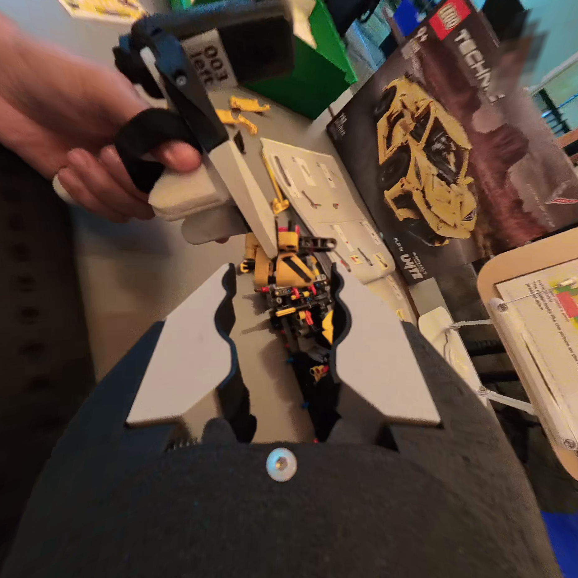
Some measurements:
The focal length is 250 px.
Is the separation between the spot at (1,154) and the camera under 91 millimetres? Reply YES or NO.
NO.

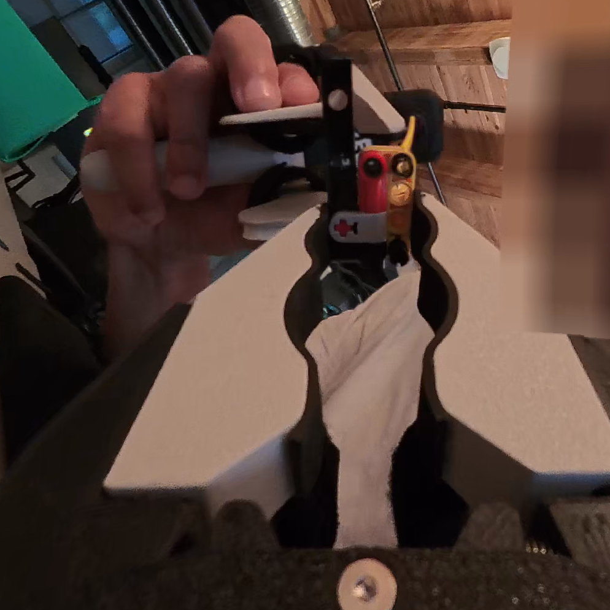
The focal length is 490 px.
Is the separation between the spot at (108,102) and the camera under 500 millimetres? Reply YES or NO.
YES.

